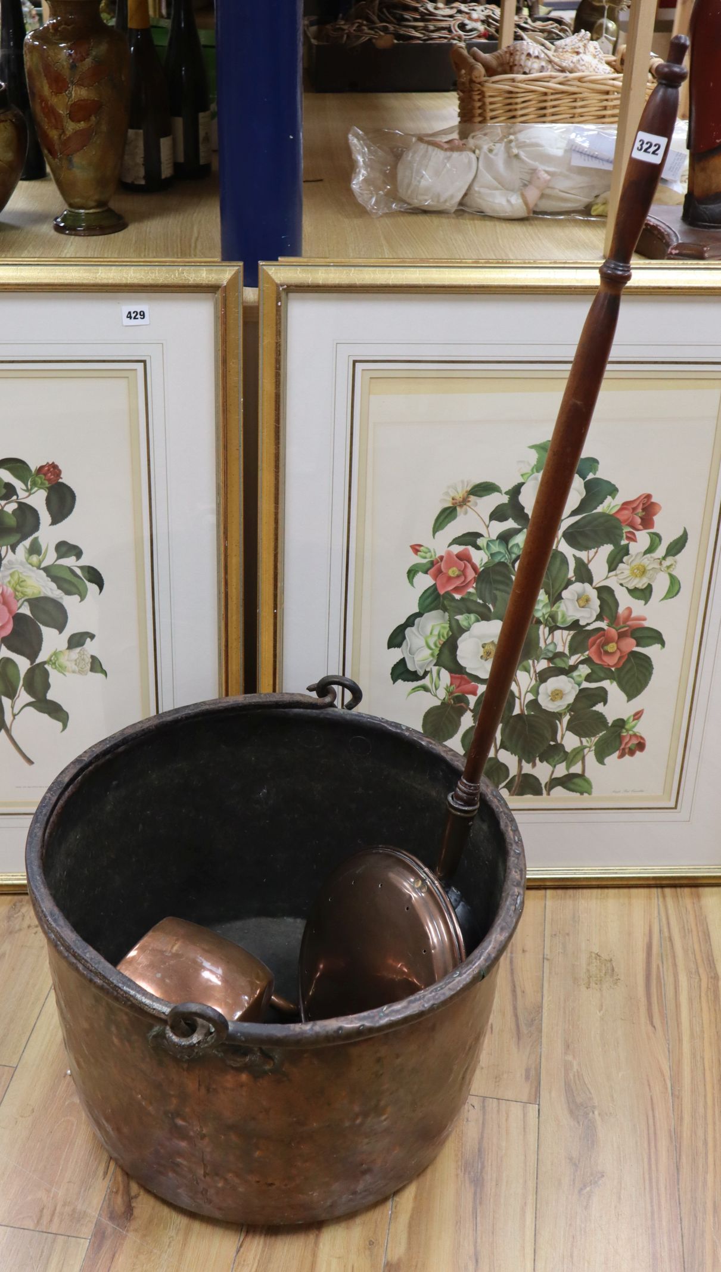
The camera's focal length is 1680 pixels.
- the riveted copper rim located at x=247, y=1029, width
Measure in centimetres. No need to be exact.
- About 50 centimetres.
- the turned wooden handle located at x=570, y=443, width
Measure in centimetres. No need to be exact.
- About 3 centimetres.
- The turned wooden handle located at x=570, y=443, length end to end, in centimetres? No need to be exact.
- Estimated 84 centimetres.
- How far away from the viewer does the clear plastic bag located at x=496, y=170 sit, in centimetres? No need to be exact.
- It's about 206 centimetres away.
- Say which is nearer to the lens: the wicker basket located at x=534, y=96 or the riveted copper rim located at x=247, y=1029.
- Looks like the riveted copper rim.
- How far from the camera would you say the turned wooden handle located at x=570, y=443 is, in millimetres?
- It's 1617 millimetres away.
